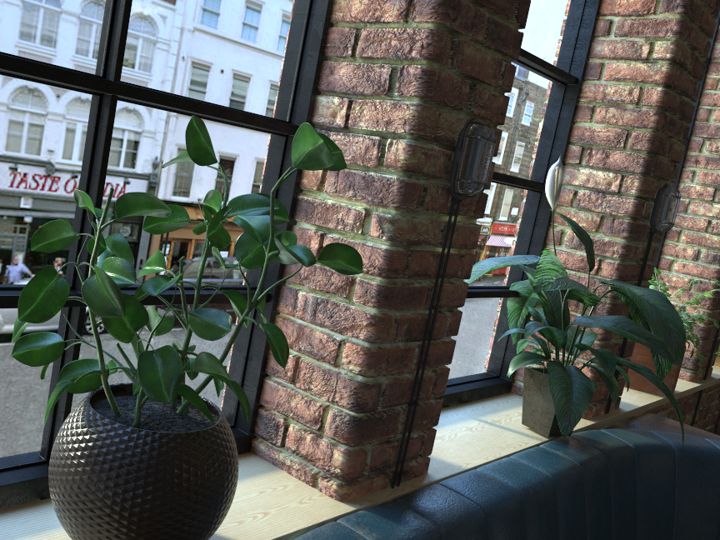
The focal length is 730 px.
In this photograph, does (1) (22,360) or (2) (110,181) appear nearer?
(1) (22,360)

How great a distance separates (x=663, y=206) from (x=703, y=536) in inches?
38.4

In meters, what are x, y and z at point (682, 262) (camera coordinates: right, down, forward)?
(1.38, -0.03, 3.38)

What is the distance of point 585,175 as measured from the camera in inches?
93.9

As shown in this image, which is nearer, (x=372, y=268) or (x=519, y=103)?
(x=372, y=268)

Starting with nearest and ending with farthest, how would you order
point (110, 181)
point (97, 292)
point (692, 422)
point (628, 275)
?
point (97, 292), point (110, 181), point (628, 275), point (692, 422)

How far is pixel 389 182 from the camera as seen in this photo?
1.34 meters

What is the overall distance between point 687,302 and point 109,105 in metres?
2.55

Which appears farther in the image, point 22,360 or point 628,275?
point 628,275

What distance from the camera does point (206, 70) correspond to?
4.18 feet

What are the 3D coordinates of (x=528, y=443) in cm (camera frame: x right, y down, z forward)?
(44, 46, 201)

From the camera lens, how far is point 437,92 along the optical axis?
1336mm

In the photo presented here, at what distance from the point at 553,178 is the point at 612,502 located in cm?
89

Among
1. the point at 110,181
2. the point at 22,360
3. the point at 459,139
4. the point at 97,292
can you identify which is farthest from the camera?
the point at 459,139

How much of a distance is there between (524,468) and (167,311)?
1072 mm

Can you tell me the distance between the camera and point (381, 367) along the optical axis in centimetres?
140

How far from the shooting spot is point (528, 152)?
2.32 meters

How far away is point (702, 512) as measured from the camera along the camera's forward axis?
2298 mm

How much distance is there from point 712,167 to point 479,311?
1.61m

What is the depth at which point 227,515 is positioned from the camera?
4.10 ft

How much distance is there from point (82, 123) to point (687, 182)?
9.60 feet

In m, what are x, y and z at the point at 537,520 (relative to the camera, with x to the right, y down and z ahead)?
(0.39, 0.56, 1.70)

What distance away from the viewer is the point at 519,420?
2.21 meters
